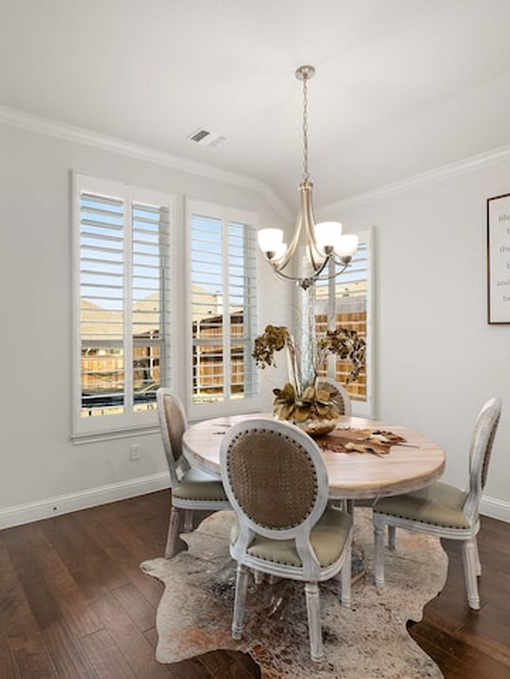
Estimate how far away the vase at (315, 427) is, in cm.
241.6
